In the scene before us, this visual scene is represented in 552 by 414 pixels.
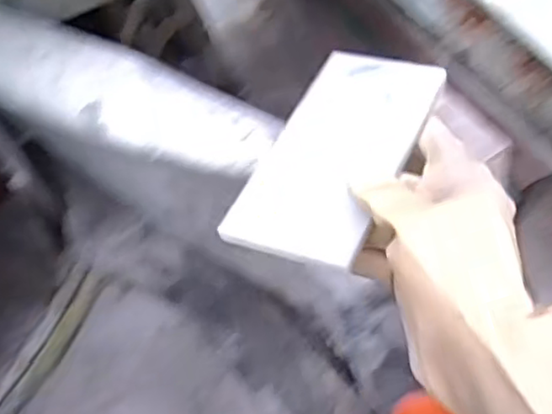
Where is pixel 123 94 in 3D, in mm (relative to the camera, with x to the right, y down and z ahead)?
(-144, -107, 654)

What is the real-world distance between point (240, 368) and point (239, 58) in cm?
55.2

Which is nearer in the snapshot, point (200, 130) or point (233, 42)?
point (200, 130)

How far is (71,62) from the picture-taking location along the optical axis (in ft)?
2.189

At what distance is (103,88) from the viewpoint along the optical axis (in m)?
0.667

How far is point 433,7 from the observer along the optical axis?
0.581 meters

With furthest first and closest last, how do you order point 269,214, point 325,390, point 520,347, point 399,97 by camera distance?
point 325,390
point 399,97
point 269,214
point 520,347

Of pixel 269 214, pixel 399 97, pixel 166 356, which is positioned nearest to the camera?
pixel 269 214

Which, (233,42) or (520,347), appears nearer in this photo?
(520,347)

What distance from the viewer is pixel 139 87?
2.136 ft

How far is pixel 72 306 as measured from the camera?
3.965 feet

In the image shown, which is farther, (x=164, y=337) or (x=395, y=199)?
(x=164, y=337)

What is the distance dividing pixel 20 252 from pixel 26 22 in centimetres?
72.8

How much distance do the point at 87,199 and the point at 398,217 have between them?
102.7 centimetres

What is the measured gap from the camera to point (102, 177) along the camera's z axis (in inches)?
32.72

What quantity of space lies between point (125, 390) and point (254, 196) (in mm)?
900

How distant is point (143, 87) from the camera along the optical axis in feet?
2.136

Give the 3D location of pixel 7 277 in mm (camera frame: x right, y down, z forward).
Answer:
(-493, 130, 1284)

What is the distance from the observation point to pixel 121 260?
48.45 inches

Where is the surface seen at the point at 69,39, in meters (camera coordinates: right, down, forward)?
(-0.197, -0.160, 0.665)

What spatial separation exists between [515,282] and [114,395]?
0.999 metres

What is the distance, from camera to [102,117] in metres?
0.653

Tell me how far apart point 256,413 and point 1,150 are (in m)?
0.658
